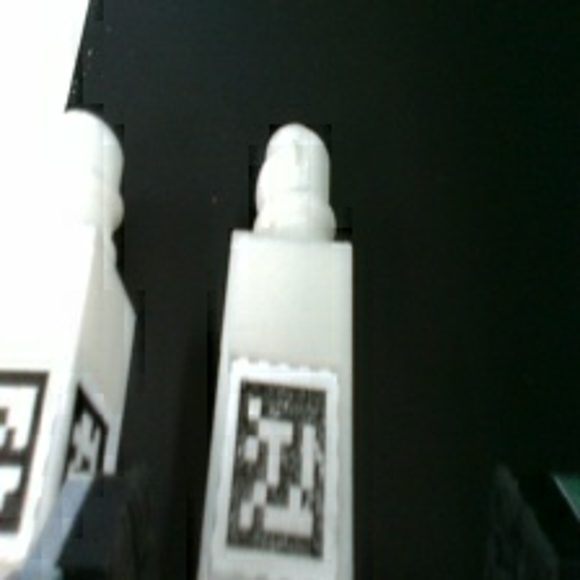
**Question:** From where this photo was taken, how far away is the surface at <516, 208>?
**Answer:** The estimated depth of the surface at <516, 208> from the camera is 5.6 inches.

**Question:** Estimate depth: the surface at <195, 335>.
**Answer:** The camera sees the surface at <195, 335> at a depth of 5.0 inches.

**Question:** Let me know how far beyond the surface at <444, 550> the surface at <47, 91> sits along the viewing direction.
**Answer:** The additional distance from the camera to the surface at <47, 91>, beyond the surface at <444, 550>, is 1.7 inches.

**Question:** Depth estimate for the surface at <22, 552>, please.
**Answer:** The estimated depth of the surface at <22, 552> from the camera is 3.1 inches.

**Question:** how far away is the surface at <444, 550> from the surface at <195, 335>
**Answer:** The direct distance between the surface at <195, 335> and the surface at <444, 550> works out to 3.1 inches.

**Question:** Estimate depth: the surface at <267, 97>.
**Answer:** The surface at <267, 97> is at a depth of 6.1 inches.

